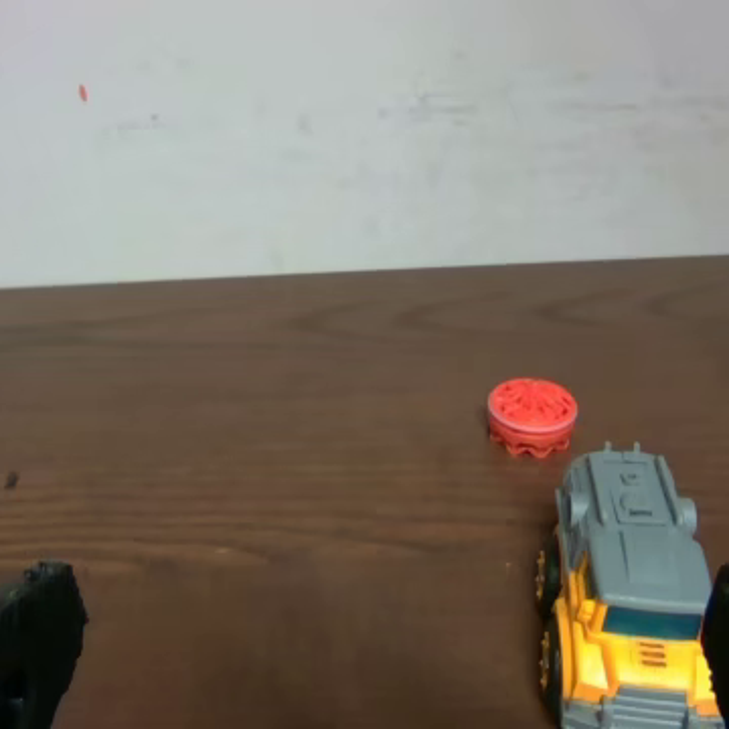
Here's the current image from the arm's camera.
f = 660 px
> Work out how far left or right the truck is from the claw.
83 mm right or so.
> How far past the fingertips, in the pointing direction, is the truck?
Around 99 mm forward.
